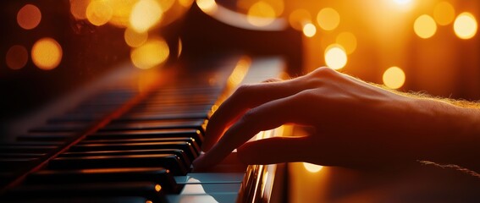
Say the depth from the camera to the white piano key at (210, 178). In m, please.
0.533m
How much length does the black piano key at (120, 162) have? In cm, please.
9.6cm
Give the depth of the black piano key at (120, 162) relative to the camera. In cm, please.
54.0cm
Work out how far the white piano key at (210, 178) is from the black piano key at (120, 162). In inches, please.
2.6in
